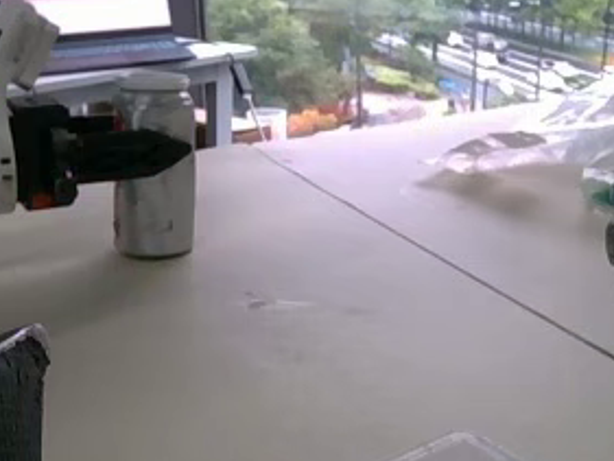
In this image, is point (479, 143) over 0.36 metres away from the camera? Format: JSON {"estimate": true}
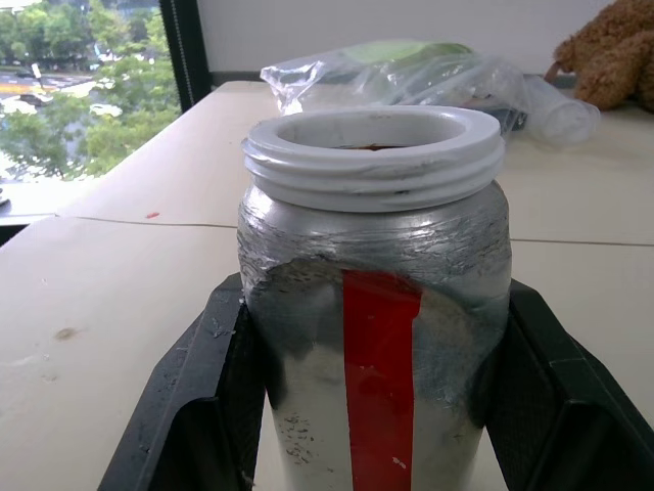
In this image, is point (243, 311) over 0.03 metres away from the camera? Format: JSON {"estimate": true}
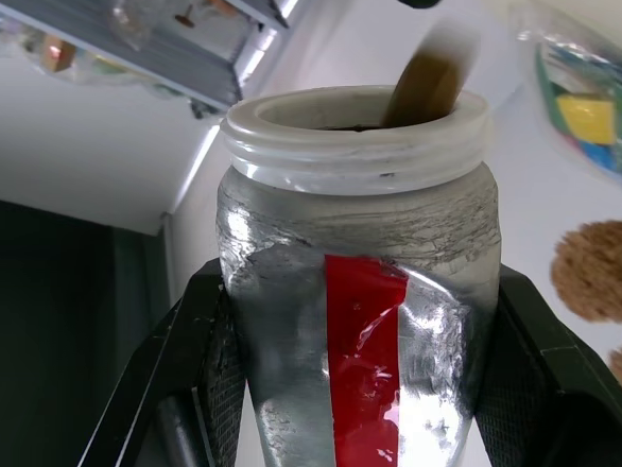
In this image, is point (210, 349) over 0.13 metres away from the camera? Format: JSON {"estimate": false}
